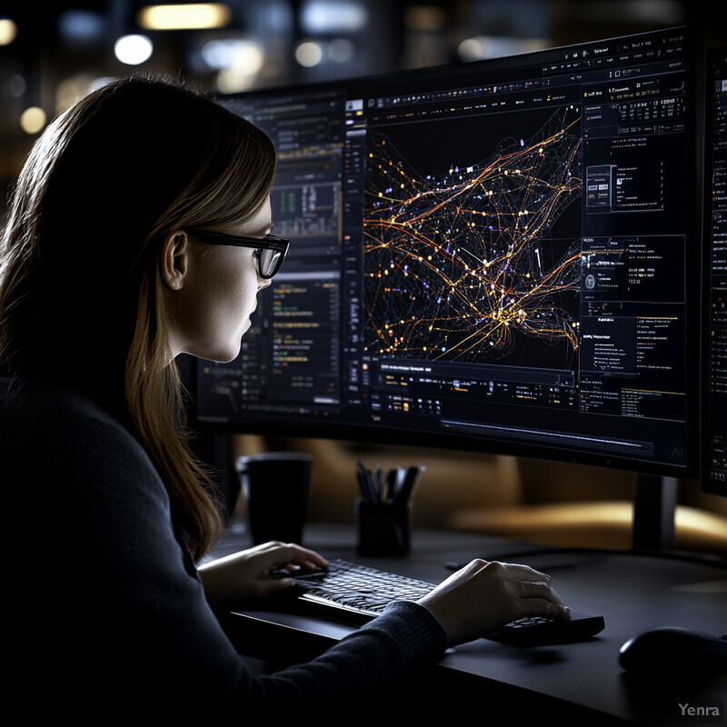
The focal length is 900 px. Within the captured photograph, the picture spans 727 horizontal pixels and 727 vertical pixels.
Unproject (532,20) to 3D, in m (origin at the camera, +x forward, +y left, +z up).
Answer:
(2.67, -0.50, 1.02)

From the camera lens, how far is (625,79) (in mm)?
1133

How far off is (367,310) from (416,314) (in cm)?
9

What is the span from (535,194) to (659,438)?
36cm

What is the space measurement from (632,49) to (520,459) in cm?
78

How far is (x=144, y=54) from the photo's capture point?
3.11 metres

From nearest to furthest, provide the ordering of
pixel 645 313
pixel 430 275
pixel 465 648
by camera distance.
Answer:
1. pixel 465 648
2. pixel 645 313
3. pixel 430 275

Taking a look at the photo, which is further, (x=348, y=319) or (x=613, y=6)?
(x=613, y=6)

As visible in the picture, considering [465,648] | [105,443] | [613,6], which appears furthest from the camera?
[613,6]

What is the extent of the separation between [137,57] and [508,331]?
92.4 inches

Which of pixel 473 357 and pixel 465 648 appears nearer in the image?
pixel 465 648

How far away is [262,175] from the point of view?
3.24 feet

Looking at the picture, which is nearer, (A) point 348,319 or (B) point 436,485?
(A) point 348,319

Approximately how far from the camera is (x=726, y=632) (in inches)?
37.6

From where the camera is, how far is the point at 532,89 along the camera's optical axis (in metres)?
1.22

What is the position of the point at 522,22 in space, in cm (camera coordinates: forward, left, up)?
(269, -48, 102)

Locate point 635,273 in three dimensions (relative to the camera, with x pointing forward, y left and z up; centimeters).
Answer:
(113, -34, 11)

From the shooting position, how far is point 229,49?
3107 mm

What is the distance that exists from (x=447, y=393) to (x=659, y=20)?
1484 millimetres

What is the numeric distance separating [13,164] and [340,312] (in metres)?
2.19

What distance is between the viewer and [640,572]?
4.05ft

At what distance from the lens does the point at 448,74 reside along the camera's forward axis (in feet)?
4.28

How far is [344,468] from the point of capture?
179cm
